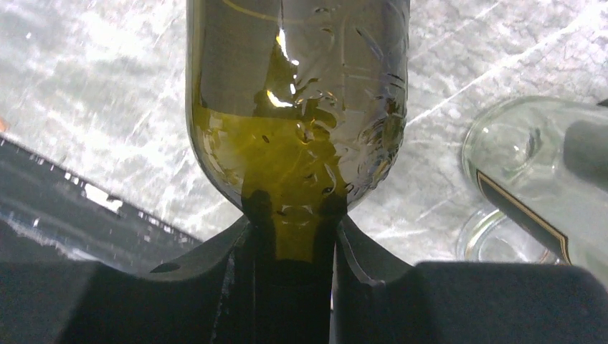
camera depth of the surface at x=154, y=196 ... 0.254 m
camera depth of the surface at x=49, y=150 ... 0.238 m
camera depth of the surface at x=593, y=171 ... 0.241 m
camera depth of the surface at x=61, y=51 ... 0.212 m
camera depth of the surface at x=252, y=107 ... 0.092 m
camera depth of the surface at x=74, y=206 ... 0.254 m
